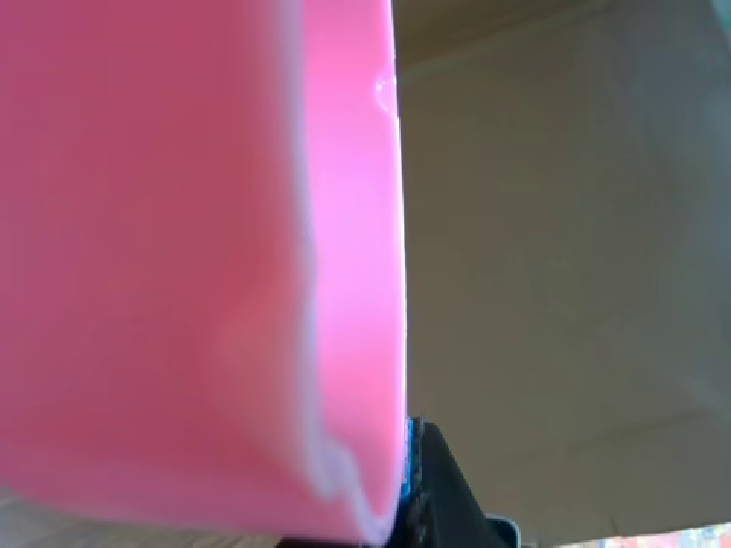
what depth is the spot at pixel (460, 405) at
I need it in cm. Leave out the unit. 66.3
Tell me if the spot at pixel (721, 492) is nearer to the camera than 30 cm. no
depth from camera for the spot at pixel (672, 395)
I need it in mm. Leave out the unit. 548
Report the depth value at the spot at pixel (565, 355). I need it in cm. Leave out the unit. 60.8
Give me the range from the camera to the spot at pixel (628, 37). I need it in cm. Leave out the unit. 60.9
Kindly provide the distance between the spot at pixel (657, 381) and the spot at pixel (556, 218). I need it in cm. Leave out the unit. 23.2
